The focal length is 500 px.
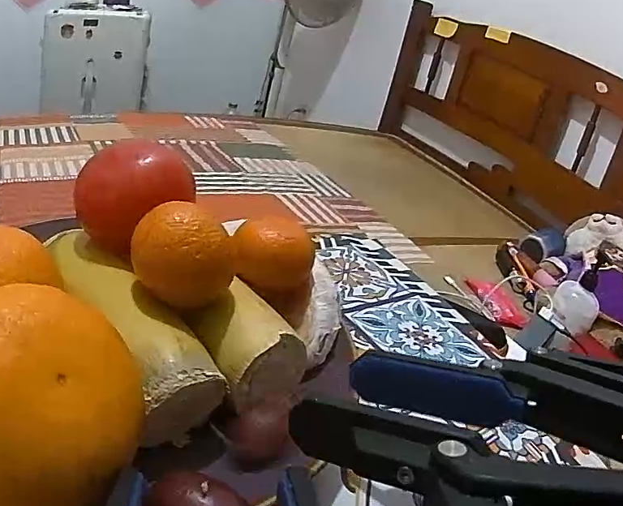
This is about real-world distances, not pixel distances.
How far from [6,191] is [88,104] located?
3.260 feet

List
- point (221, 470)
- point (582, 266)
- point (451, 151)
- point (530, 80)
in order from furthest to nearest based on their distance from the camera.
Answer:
point (451, 151), point (530, 80), point (582, 266), point (221, 470)

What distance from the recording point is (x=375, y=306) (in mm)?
296

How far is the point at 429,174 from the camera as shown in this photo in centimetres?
144.1

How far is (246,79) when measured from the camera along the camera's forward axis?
7.327ft

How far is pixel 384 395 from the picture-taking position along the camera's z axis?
16.3 centimetres

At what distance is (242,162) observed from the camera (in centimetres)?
106.3

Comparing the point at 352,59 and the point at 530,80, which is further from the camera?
the point at 352,59

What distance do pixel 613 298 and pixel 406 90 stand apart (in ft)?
3.625

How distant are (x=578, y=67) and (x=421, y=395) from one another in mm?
1369

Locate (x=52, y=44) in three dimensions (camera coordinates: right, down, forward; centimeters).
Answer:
(-81.1, -75.0, 141.6)

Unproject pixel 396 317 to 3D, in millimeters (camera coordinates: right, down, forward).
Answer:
(50, 36, 291)

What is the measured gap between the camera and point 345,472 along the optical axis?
0.586ft

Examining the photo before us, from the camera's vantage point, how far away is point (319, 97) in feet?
7.060

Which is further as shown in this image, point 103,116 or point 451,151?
point 451,151

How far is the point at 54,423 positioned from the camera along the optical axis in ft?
0.303

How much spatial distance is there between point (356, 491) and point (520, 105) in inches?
56.09

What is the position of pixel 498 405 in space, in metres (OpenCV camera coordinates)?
(0.061, 0.045, 0.145)

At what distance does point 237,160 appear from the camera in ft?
3.503

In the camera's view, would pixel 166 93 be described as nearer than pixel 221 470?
No

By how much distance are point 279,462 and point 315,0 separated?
1.837 m

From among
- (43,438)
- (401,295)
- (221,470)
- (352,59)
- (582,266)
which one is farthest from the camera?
(352,59)

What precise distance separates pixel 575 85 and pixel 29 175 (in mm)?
1332
